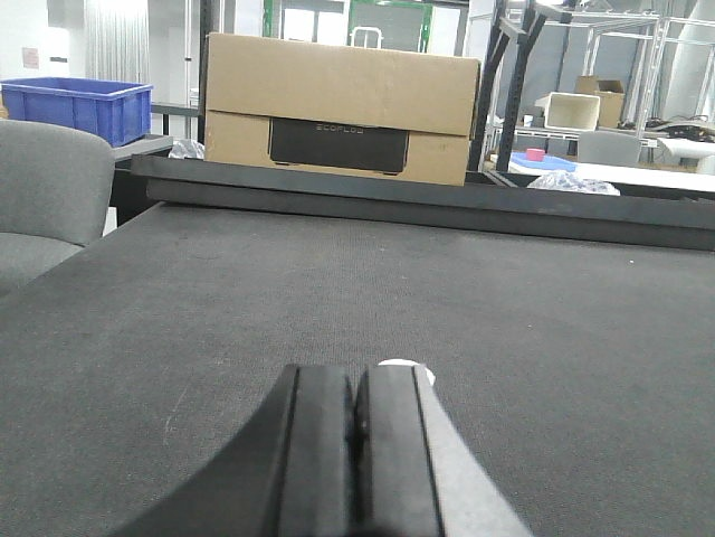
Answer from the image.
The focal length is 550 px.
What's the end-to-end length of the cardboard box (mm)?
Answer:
456 mm
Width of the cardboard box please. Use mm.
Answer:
215 mm
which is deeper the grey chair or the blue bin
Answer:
The blue bin
